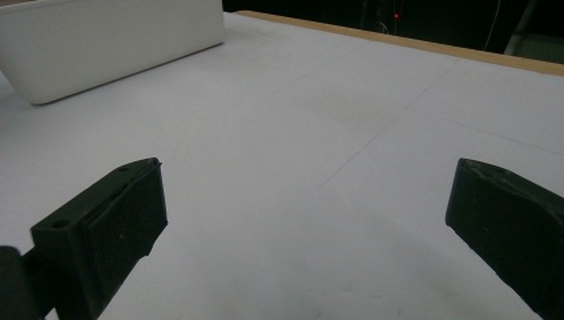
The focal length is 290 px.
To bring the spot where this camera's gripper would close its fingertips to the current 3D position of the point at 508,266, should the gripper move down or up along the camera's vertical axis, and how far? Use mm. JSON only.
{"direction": "down", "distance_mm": 19}

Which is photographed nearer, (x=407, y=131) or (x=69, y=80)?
(x=407, y=131)

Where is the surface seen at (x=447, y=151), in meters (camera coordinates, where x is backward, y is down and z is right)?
(-0.215, -0.007, 0.125)

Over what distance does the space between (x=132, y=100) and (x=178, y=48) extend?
11.5 cm

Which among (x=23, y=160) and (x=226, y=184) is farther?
(x=23, y=160)

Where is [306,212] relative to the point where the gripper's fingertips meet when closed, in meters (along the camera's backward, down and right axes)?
(-0.065, 0.023, 0.007)

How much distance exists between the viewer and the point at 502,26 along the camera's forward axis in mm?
1272

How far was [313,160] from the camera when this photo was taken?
21.4 centimetres

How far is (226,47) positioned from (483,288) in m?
0.401

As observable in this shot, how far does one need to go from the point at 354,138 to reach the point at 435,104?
3.77 inches

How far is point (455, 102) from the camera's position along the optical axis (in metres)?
0.268

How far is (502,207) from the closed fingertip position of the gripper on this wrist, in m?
0.062

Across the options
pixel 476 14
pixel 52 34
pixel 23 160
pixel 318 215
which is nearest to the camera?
pixel 318 215

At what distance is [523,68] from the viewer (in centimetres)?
34.1

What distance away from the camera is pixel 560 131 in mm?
225

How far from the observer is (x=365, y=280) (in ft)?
0.467

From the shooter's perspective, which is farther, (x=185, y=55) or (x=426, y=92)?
(x=185, y=55)

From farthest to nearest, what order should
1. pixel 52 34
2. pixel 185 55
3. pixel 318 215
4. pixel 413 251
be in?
pixel 185 55 → pixel 52 34 → pixel 318 215 → pixel 413 251

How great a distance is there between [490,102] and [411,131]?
0.095m

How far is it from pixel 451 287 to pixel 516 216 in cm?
8.5

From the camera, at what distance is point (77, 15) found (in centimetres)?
28.8

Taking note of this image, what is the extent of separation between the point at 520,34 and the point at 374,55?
1.344 metres

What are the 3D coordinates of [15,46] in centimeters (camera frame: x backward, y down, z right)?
(-26.6, -10.6, -24.6)

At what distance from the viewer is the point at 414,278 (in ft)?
0.467

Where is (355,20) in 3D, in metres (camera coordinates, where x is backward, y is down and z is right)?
(-1.527, -0.744, 0.399)

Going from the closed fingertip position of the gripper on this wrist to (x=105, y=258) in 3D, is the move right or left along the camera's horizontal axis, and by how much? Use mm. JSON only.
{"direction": "left", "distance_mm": 47}

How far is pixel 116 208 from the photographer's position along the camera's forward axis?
2.57 inches
